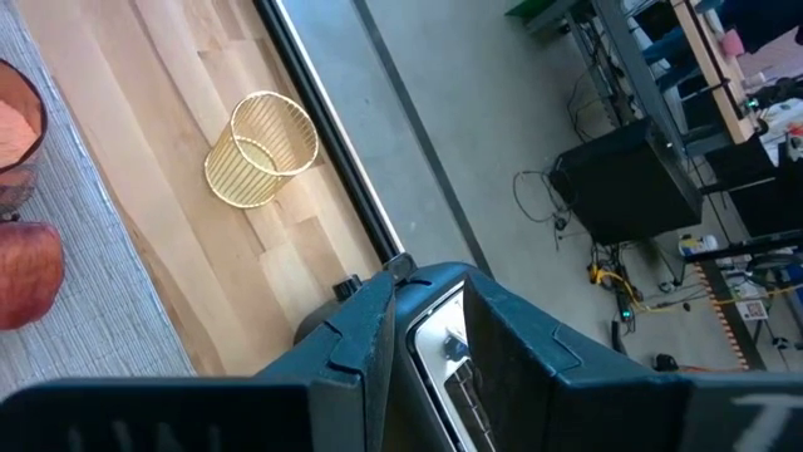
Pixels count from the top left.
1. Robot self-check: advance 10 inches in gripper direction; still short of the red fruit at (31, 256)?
No.
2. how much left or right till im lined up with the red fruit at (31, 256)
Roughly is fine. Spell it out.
Left: ten inches.
